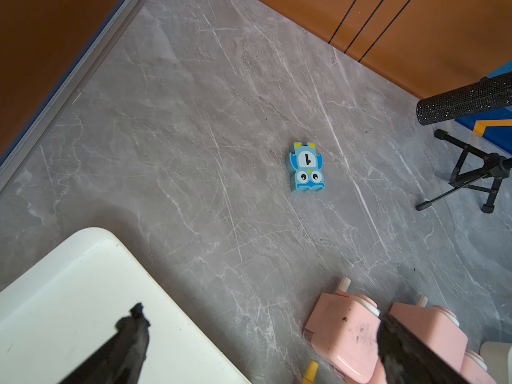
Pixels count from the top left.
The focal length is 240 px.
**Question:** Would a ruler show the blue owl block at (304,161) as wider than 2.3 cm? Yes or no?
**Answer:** Yes.

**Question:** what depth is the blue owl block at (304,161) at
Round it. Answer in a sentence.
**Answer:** Measured from the camera, the blue owl block at (304,161) is 35 cm away.

